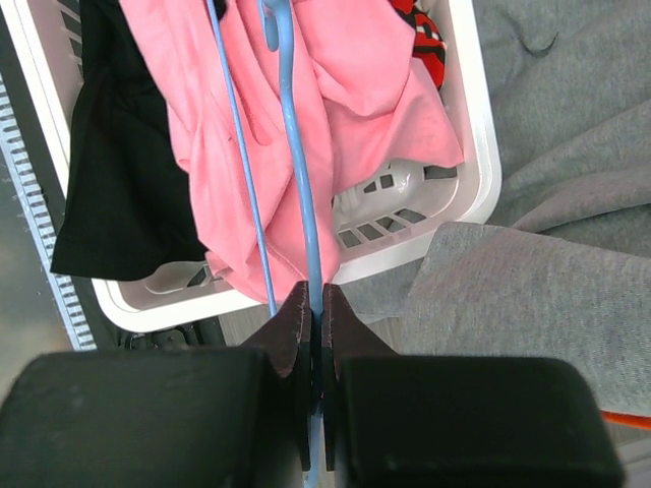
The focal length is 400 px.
Comparing the t-shirt near column 356, row 92 and point column 115, row 363, the more distant object is the t-shirt near column 356, row 92.
Point column 531, row 275 lies at roughly 6.4 inches from the camera.
The direct distance between point column 619, row 137 and the t-shirt near column 356, row 92 works out to 6.6 inches.
Depth-wise, of point column 553, row 422 and point column 14, row 168, the nearer is point column 553, row 422.
Point column 411, row 105 has a depth from the camera of 10.9 inches.
